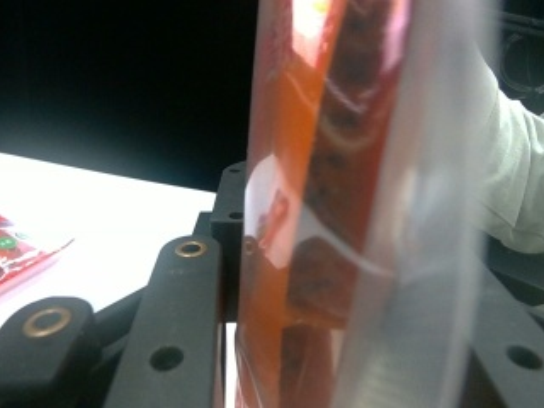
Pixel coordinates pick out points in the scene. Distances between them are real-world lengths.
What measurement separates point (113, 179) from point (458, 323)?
20.73 inches

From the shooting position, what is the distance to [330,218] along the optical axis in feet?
0.215

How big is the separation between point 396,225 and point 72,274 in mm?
342

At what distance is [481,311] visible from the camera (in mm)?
60

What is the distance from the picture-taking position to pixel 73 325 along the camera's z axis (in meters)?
0.057

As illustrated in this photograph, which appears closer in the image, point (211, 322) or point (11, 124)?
point (211, 322)

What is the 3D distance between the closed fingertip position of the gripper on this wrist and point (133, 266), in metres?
0.296

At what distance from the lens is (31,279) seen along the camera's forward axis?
1.043 ft

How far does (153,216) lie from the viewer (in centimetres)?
44.8

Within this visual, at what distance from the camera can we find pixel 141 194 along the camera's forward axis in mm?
492

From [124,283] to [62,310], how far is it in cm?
29.9

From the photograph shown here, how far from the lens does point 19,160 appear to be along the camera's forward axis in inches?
20.28

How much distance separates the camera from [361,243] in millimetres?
64

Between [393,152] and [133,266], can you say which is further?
[133,266]

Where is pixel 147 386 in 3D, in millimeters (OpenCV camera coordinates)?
(-16, 23, 47)

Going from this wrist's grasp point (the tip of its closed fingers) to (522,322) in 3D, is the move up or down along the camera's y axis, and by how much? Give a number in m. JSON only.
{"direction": "down", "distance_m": 0.023}

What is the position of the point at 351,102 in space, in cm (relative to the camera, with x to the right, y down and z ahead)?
(1.3, -1.7, 6.2)

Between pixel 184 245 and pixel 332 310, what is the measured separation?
3.4cm

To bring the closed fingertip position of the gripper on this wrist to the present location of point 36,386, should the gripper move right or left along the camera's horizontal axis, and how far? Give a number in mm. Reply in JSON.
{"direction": "left", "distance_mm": 35}

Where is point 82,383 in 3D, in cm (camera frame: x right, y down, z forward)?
(-2.8, 2.7, 5.4)

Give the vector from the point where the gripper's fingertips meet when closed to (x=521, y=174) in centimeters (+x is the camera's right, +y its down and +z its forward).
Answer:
(23.7, -2.4, 24.7)

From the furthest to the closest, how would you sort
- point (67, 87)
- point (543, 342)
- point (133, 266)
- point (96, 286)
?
point (67, 87), point (133, 266), point (96, 286), point (543, 342)

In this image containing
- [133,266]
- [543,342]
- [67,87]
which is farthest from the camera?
[67,87]

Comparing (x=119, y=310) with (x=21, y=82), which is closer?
(x=119, y=310)

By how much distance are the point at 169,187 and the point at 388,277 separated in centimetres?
48.9

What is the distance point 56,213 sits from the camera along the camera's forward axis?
0.414 metres

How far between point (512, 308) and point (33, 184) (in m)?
0.529
